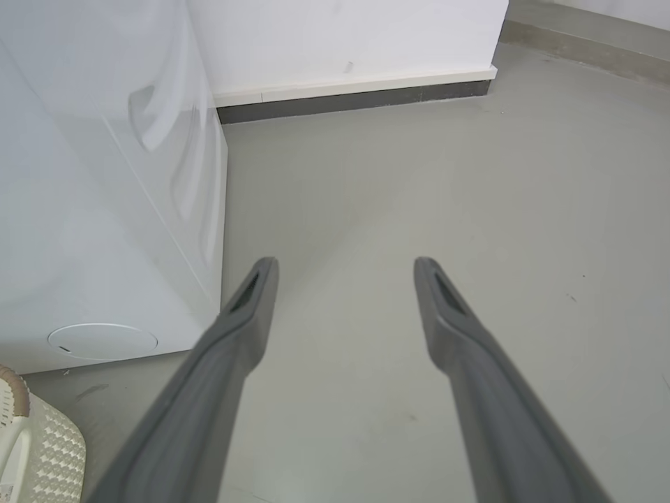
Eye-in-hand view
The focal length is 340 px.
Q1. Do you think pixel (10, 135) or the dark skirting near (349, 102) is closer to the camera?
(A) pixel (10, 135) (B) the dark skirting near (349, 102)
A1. (A) pixel (10, 135)

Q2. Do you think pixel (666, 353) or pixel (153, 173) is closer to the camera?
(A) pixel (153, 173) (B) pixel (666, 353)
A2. (A) pixel (153, 173)

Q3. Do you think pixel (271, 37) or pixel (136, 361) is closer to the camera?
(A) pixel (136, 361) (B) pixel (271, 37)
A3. (A) pixel (136, 361)

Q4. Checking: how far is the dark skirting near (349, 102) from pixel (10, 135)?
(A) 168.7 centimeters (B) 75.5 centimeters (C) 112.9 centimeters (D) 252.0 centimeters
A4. (B) 75.5 centimeters

